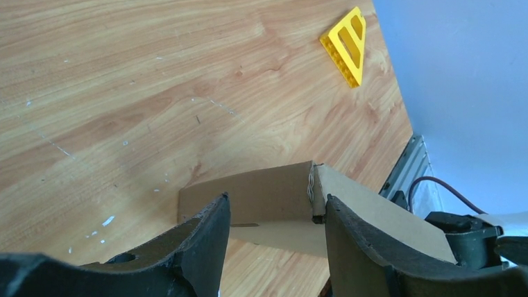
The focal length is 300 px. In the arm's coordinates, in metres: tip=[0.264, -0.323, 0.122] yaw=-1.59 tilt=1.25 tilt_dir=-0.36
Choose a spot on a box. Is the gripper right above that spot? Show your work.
Box: at (277, 194)
Going straight down, the gripper lands at: (169, 210)
Error right in the image ≈ 0.021 m
Error up in the image ≈ 0.006 m
Image right, in the arm's axes = (cos(yaw), sin(yaw)) = (cos(-1.59), sin(-1.59)) = (-0.019, -1.000)
Image up, in the arm's axes = (-sin(yaw), cos(yaw)) = (1.000, -0.019)
Move = error right × image right + error up × image up = 0.021 × (-0.019, -1.000) + 0.006 × (1.000, -0.019) = (0.006, -0.021) m
Target = tip + move = (0.264, -0.323) + (0.006, -0.021) = (0.270, -0.344) m
Length of the move = √(0.006² + (-0.021)²) = 0.022 m
Lined up (within 0.02 m)? 0.022 ≥ 0.02, so no
